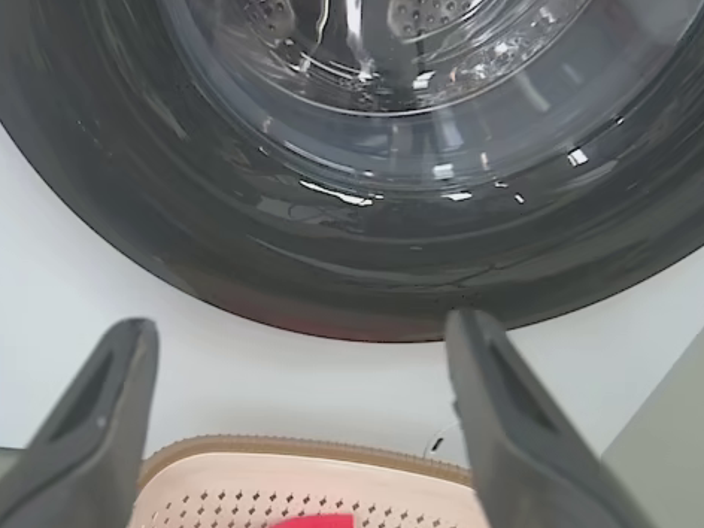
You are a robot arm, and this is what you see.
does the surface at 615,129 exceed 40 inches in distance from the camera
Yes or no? no
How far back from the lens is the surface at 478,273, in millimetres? 469 millimetres
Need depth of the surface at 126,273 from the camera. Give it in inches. 18.7 inches
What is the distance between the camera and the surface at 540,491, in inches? 2.8 inches
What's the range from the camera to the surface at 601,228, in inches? 17.9 inches
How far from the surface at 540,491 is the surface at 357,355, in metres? 0.477 metres
